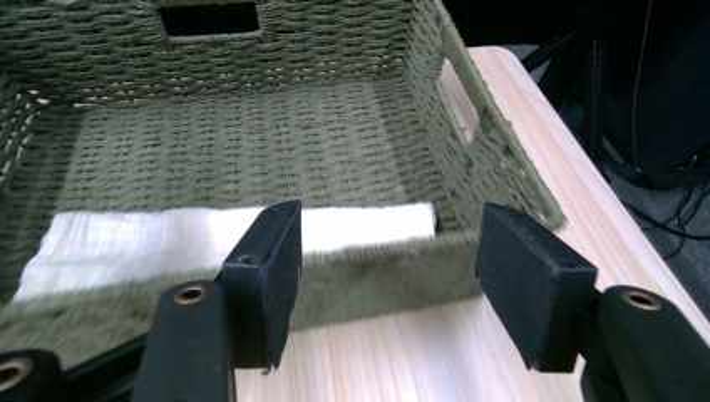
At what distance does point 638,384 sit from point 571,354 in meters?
0.025

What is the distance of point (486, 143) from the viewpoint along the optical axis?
24.5 cm

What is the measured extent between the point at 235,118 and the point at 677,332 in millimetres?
377

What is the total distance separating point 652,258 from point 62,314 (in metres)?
0.405

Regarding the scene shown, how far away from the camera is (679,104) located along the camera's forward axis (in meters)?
1.005

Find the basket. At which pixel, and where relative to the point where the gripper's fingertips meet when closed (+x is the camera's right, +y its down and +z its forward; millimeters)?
(253, 141), offset (-108, -65, 246)

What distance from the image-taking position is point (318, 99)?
39.5 cm

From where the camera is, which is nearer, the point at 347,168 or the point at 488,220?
the point at 488,220

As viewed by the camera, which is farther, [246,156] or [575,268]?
[246,156]

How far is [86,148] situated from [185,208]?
0.450ft

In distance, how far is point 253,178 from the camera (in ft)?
1.096

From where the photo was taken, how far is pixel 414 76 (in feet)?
1.214

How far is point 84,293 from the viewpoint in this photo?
15.4 centimetres

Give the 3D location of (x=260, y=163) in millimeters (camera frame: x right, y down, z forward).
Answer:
(-89, -35, 344)

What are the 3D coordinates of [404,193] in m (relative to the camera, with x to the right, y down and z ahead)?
(0.045, -0.007, 0.330)

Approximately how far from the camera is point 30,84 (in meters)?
0.336

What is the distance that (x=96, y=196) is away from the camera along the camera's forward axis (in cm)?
31.6

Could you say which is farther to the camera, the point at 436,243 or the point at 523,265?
the point at 436,243

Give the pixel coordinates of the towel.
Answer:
(169, 235)
